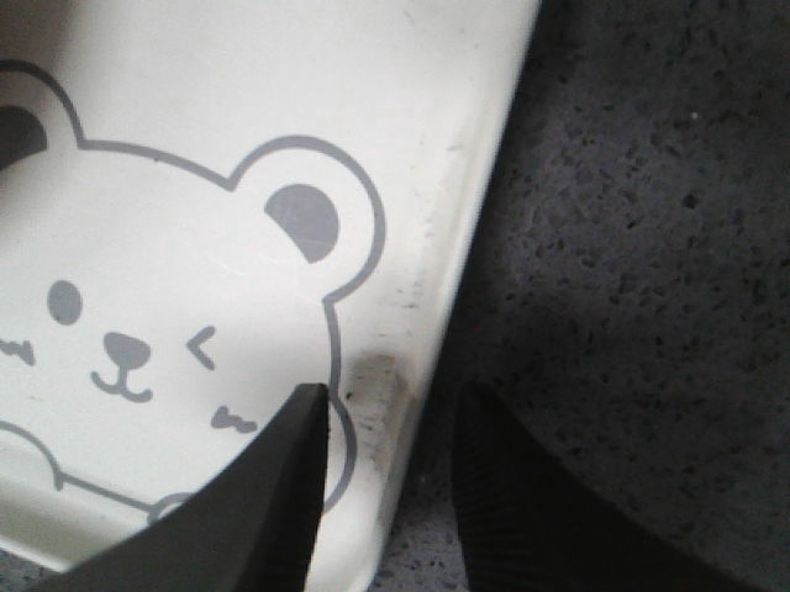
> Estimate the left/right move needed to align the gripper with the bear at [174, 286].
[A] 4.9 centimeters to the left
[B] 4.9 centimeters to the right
A
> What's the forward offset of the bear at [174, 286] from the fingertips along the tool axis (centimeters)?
2.6 centimeters
